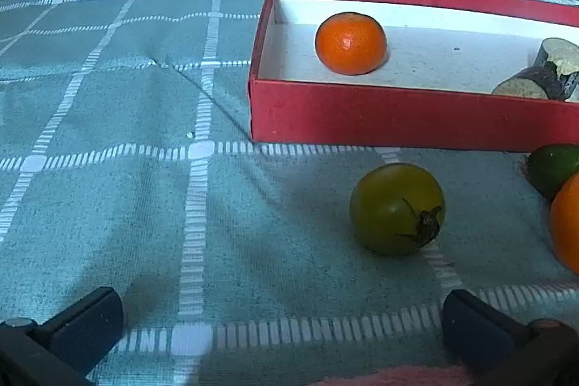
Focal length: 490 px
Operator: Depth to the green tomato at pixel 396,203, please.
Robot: 16.4 centimetres
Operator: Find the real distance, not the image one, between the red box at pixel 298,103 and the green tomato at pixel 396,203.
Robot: 8.0 centimetres
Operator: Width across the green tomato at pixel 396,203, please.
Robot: 3.4 centimetres
